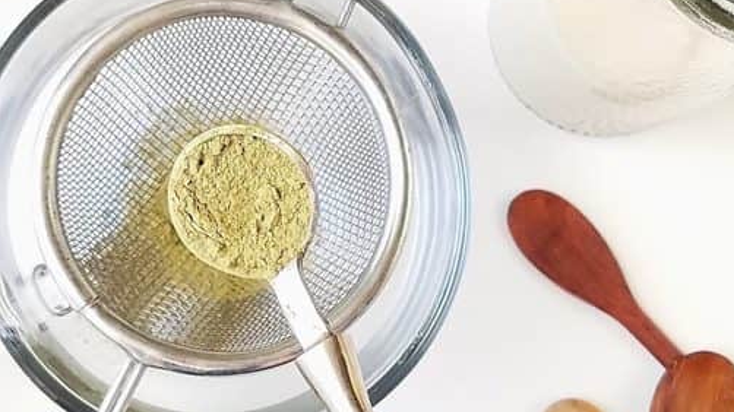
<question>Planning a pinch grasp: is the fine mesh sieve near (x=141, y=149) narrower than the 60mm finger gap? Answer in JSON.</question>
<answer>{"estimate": false}</answer>
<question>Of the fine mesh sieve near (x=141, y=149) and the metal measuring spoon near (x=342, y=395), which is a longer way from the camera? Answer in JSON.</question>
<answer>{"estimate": "fine mesh sieve"}</answer>
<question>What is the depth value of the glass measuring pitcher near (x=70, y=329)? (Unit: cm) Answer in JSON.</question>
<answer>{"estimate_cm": 43.7}</answer>
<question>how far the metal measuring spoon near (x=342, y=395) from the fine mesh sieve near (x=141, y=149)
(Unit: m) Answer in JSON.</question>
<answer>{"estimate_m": 0.095}</answer>
